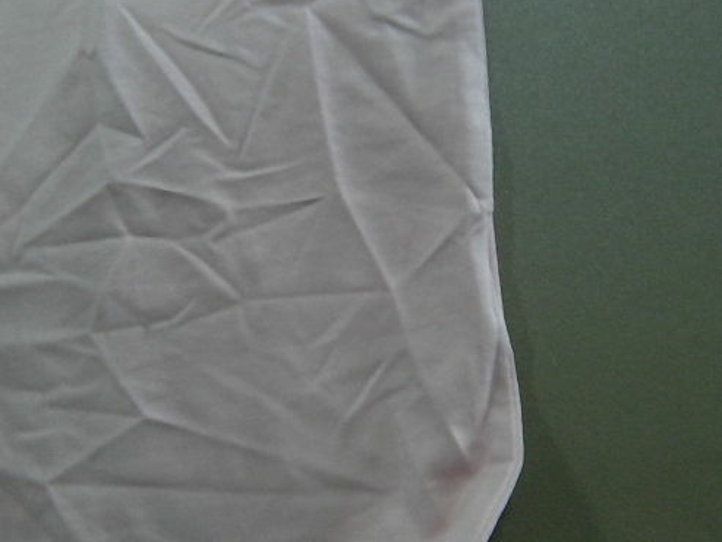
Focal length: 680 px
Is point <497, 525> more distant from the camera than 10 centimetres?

yes

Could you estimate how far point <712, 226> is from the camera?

18.0 centimetres

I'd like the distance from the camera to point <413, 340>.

18.3 centimetres

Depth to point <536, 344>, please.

18.0 centimetres

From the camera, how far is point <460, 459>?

17.8 centimetres

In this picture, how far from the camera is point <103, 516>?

18.4 centimetres

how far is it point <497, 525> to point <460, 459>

1.9 centimetres

